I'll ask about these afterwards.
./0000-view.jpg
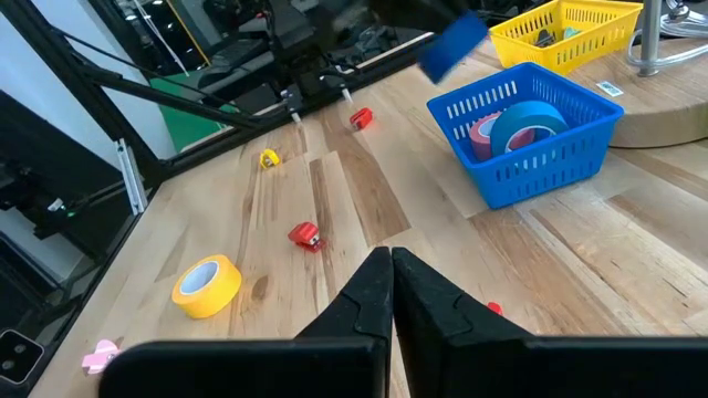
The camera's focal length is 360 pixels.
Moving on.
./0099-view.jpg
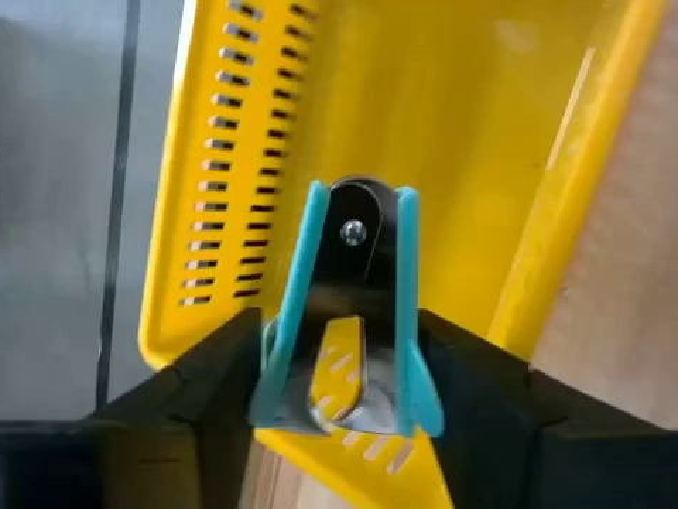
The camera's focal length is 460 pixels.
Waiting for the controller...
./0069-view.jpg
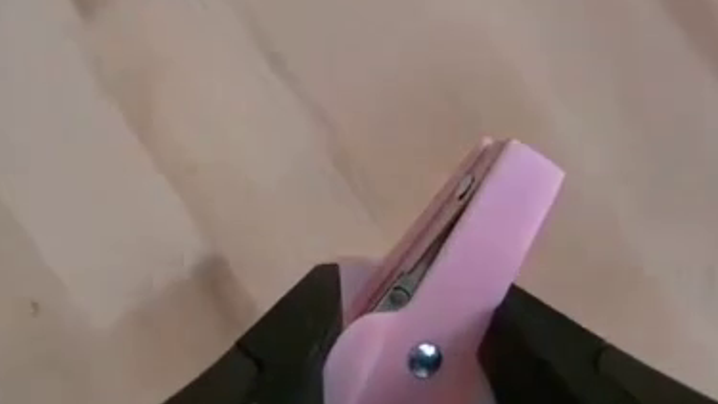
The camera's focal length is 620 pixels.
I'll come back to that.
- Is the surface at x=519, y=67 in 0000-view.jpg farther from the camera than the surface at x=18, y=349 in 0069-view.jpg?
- yes
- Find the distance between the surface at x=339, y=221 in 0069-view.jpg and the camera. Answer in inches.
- 6.0 inches
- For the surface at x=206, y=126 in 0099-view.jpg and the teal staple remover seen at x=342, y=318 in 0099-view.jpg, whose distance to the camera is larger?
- the surface at x=206, y=126 in 0099-view.jpg
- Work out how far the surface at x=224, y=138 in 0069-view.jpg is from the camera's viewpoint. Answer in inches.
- 6.1 inches
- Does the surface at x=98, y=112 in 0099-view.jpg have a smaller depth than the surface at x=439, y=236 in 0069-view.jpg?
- no
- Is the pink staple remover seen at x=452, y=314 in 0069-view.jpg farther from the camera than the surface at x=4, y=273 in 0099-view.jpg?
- no
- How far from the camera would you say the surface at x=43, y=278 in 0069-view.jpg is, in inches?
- 6.6 inches
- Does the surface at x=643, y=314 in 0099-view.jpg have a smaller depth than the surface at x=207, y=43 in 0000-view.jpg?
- yes
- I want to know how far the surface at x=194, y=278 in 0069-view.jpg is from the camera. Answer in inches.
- 6.3 inches
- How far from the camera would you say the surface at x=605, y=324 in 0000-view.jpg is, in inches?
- 7.7 inches
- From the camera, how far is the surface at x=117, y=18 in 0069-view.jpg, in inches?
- 6.1 inches
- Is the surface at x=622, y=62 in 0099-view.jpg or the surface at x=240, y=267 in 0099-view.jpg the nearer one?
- the surface at x=622, y=62 in 0099-view.jpg
